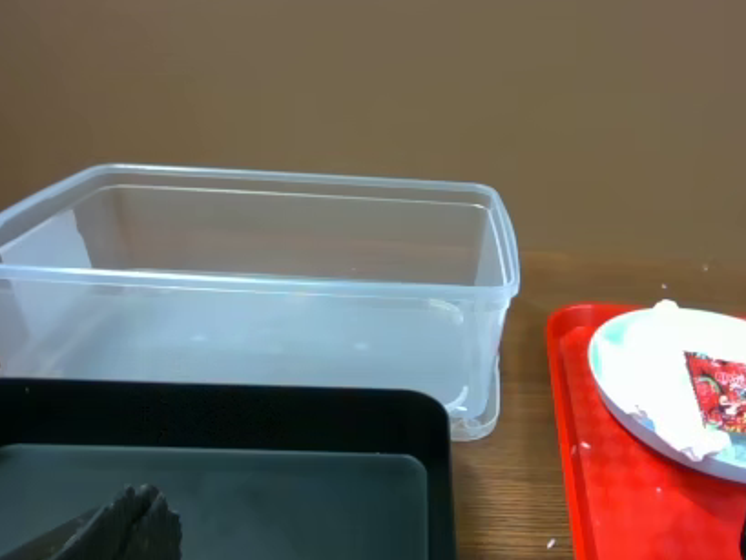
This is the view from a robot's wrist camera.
Q: lateral offset of the red tray seen at x=655, y=513 from the end effector's fingertips.
Estimate: 10.6 cm right.
What's the distance to the red tray seen at x=655, y=513 from the camera position?
About 31.9 cm.
